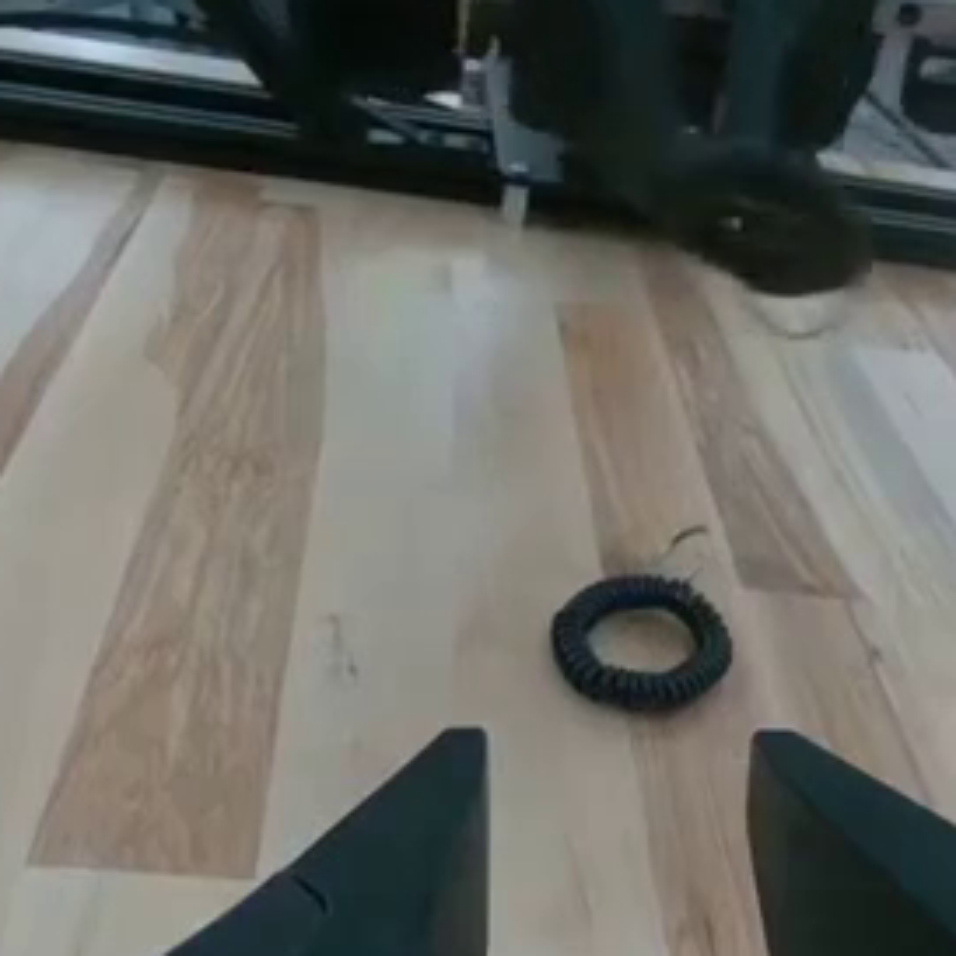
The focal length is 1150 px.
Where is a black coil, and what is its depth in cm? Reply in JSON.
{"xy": [642, 691], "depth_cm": 29.2}
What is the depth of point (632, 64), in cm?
20.9
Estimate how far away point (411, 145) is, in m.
0.543
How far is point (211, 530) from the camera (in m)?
0.323
